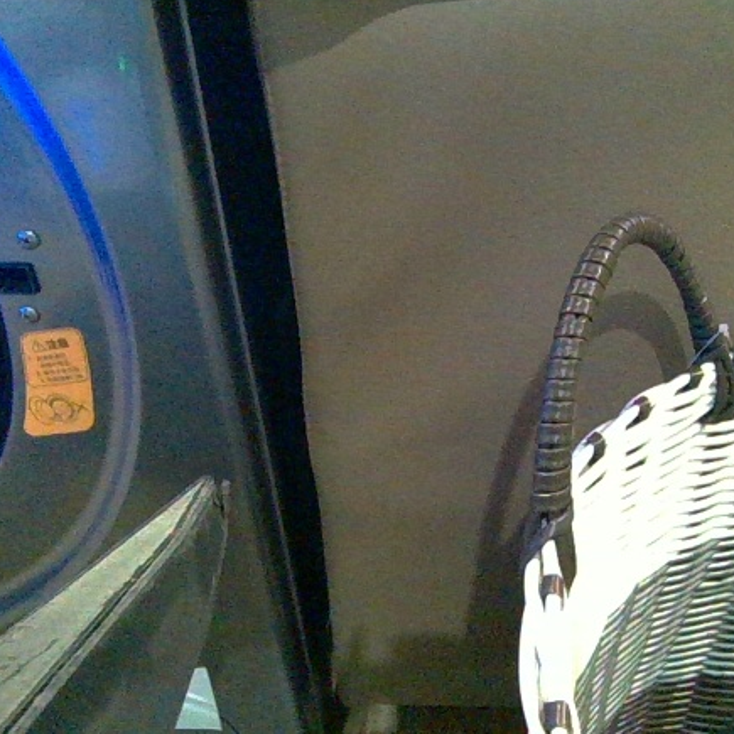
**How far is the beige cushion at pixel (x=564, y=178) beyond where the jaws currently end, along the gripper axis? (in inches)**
8.2 inches

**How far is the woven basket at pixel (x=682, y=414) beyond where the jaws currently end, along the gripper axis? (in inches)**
6.1 inches

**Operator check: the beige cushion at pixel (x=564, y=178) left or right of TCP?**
Right

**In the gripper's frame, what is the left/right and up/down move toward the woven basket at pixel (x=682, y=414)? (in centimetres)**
9.9 centimetres right, then 10.2 centimetres down

